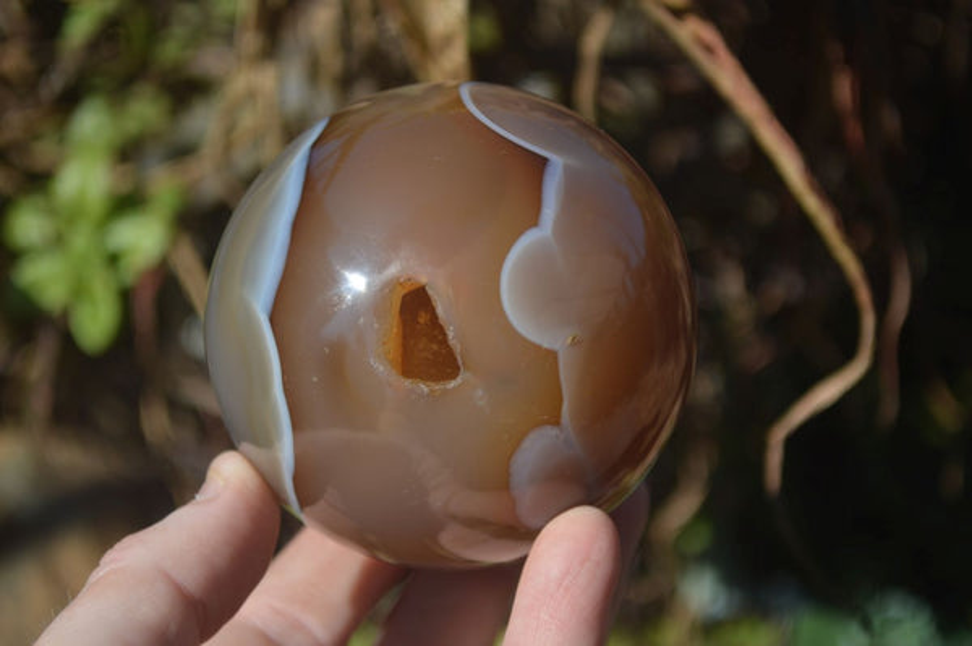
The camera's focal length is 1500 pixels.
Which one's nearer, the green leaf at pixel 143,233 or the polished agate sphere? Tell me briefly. Going with the polished agate sphere.
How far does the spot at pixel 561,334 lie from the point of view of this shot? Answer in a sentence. That's 235 mm.
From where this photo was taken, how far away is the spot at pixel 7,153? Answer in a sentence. It's about 379 mm away.
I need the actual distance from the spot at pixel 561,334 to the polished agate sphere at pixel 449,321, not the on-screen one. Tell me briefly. Just about 18 mm.
